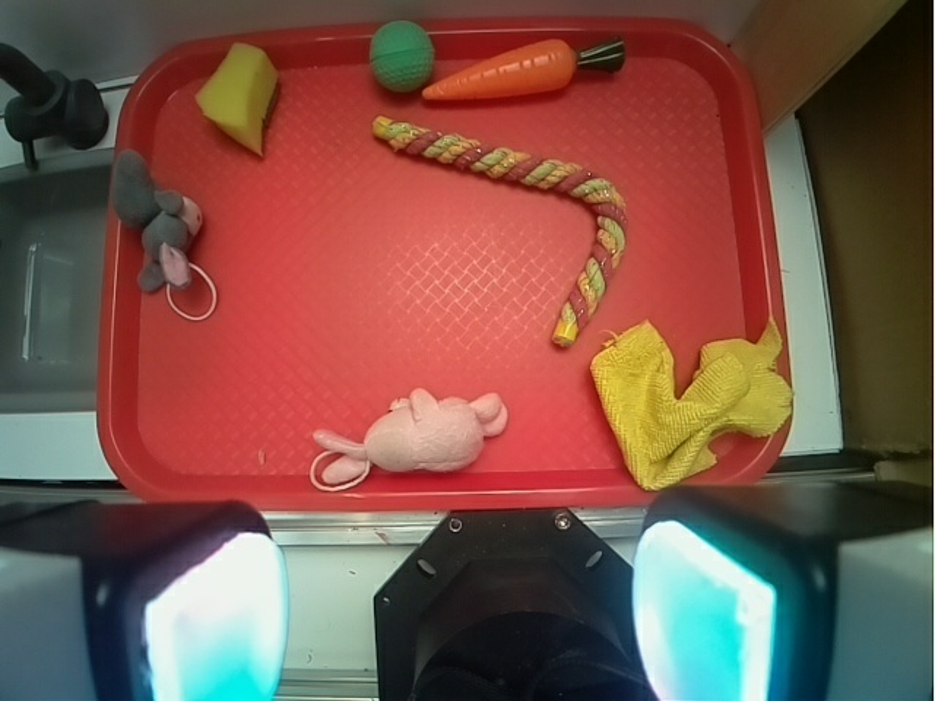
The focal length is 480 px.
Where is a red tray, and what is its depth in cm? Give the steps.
Pixel: (377, 273)
Endpoints: (107, 272), (776, 258)
Span in pixels = √((776 − 107)² + (272 − 258)²) = 669 px
Actual span ≈ 44.7 cm
Distance from the camera = focal length × actual span ÷ span in pixels = 480 × 44.7 ÷ 669 = 32.1 cm
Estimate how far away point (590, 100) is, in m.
0.33
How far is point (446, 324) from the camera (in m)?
0.32
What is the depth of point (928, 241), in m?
0.23
